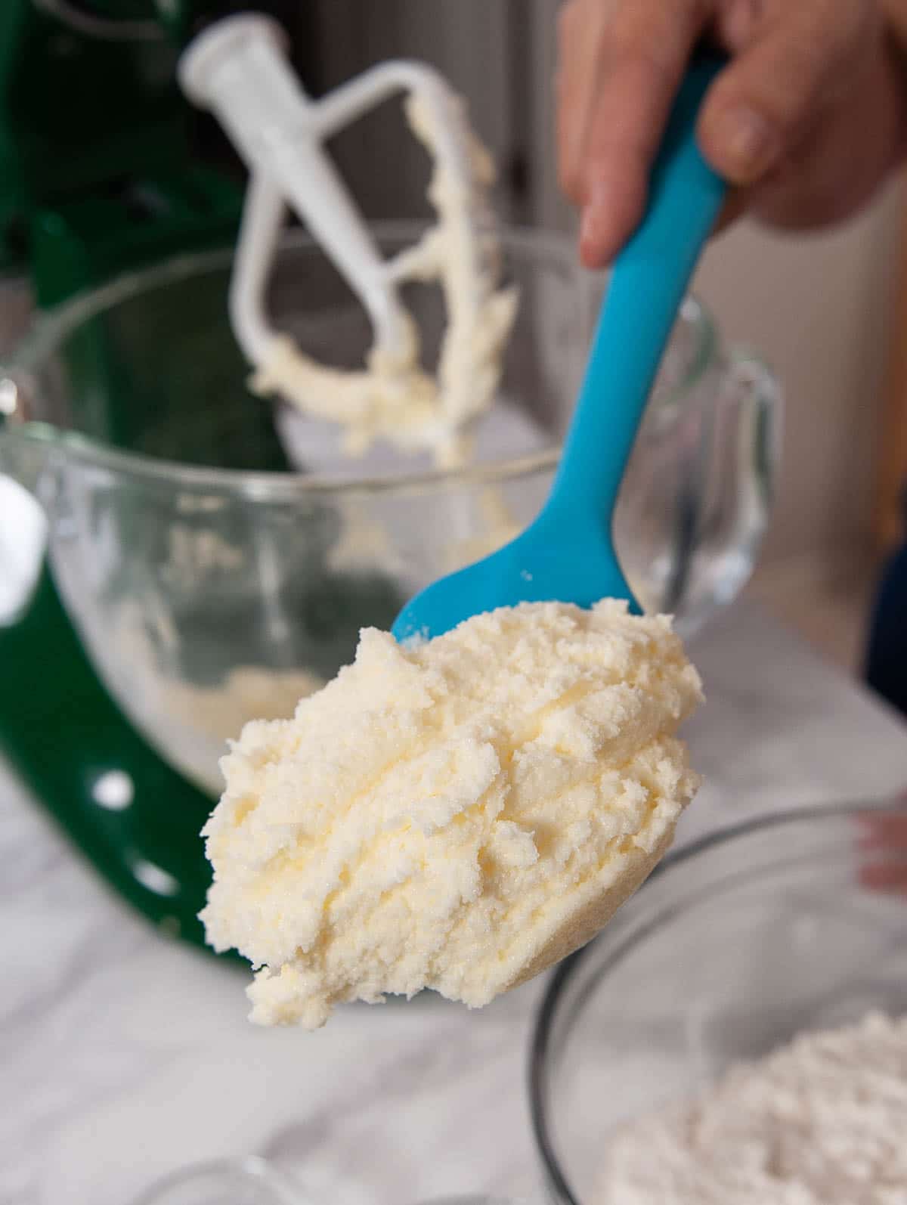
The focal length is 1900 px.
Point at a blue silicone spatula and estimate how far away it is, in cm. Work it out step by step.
Location: (600, 403)
Opposite edges: (513, 605), (720, 65)
Apparent size = √((720 − 513)² + (605 − 65)²) = 578 px
Actual size ≈ 16.2 cm
Distance from the camera = focal length × actual size ÷ apparent size = 1900 × 16.2 ÷ 578 = 53.3 cm
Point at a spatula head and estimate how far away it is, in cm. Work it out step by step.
Location: (519, 581)
Opposite edges: (397, 617), (613, 555)
Apparent size = √((613 − 397)² + (617 − 555)²) = 225 px
Actual size ≈ 5.9 cm
Distance from the camera = focal length × actual size ÷ apparent size = 1900 × 5.9 ÷ 225 = 49.8 cm
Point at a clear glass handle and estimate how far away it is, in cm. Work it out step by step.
Location: (701, 492)
Opposite edges: (665, 610), (742, 352)
Apparent size = √((742 − 665)² + (610 − 352)²) = 269 px
Actual size ≈ 9.7 cm
Distance from the camera = focal length × actual size ÷ apparent size = 1900 × 9.7 ÷ 269 = 68.5 cm
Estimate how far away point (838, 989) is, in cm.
65.1
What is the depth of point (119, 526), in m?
0.62
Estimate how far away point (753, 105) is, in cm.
58.0
